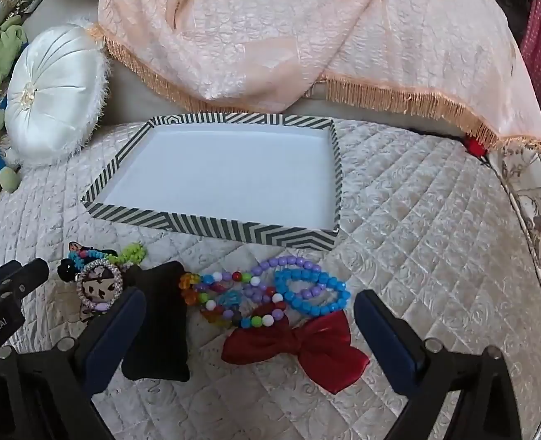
Which is further off, the surface at (x=58, y=354) or the red bow?
the red bow
What is the direct line distance between the surface at (x=170, y=305) and the black pouch at (x=160, y=332)? (Unit: cm)
2.6 cm
At which pixel can you see the shallow striped tray, and how far away, in cm?
(x=214, y=229), 25.8 cm
Which of the peach fringed cloth at (x=300, y=18) and the surface at (x=397, y=231) is at the greater distance from the camera?
the peach fringed cloth at (x=300, y=18)
Need depth of the surface at (x=285, y=120) from the camera. (Unit: cm)
38.6 cm
The surface at (x=304, y=105) is how far from the surface at (x=417, y=102)? (Unit: cm)
21.9 cm
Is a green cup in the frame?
no
